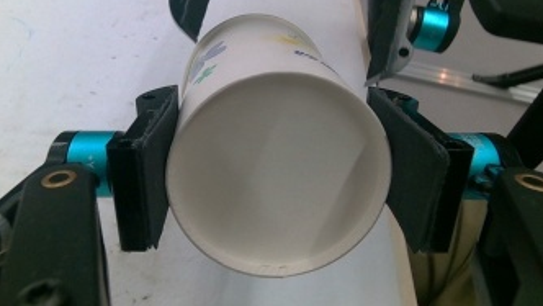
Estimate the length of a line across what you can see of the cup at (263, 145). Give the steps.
Real span ≈ 4.9 cm
Endpoints: (179, 128), (389, 171)
Span in the image = sqrt((389 - 179)^2 + (171 - 128)^2) = 214 px
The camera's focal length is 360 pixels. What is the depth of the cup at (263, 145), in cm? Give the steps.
Distance from the camera = focal length * real span / span in the image = 360 * 4.9 / 214 = 8.2 cm
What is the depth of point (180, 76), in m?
0.30
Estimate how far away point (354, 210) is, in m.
0.09
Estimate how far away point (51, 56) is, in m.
0.30
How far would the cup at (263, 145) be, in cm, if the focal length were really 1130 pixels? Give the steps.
Distance from the camera = focal length * real span / span in the image = 1130 * 4.9 / 214 = 25.9 cm
